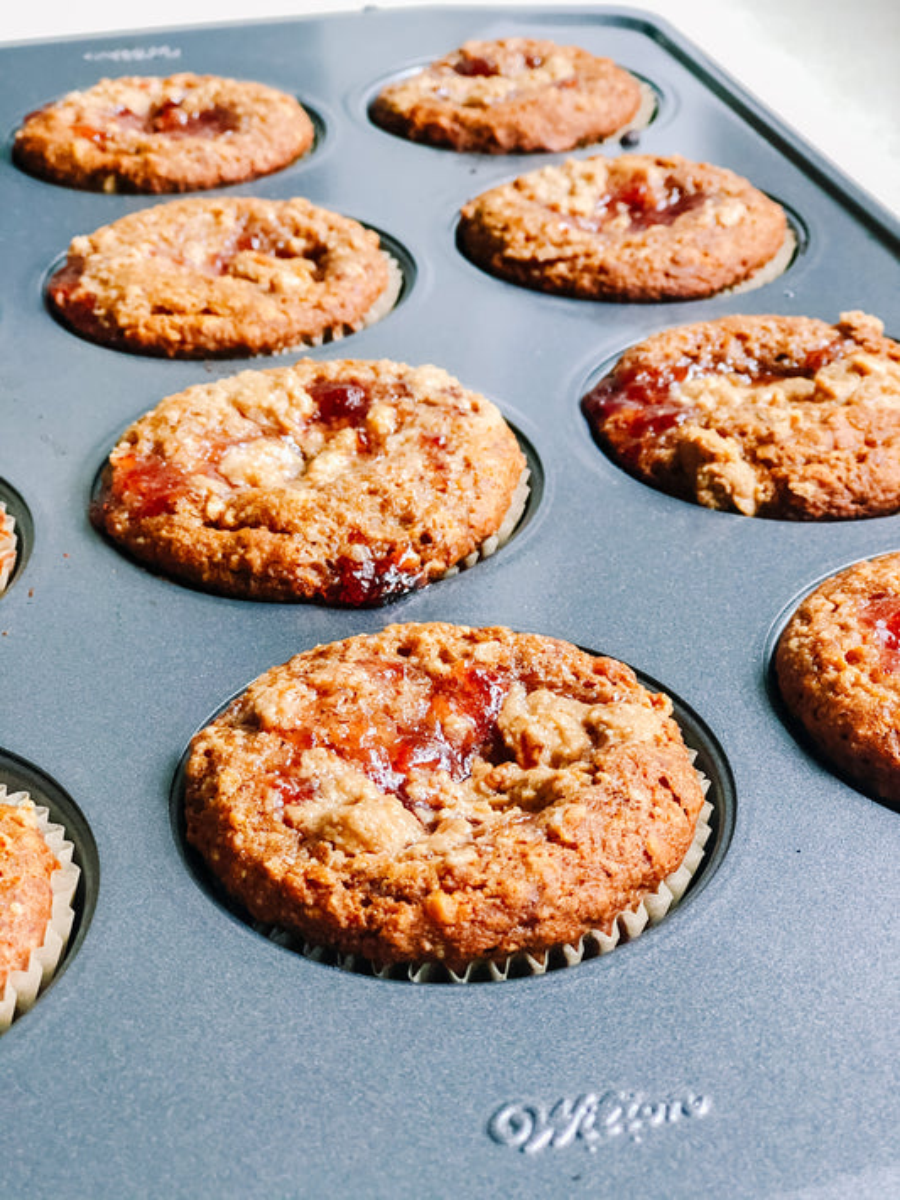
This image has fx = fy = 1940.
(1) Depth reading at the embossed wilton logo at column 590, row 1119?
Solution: Its depth is about 236 millimetres.
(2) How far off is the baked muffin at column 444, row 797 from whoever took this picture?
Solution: Depth: 271 millimetres.
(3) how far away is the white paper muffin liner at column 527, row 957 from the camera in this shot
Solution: About 258 millimetres from the camera.
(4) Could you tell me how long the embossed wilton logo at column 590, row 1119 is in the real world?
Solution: About 27 millimetres, I think.
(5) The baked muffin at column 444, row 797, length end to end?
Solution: I make the baked muffin at column 444, row 797 about 72 millimetres.
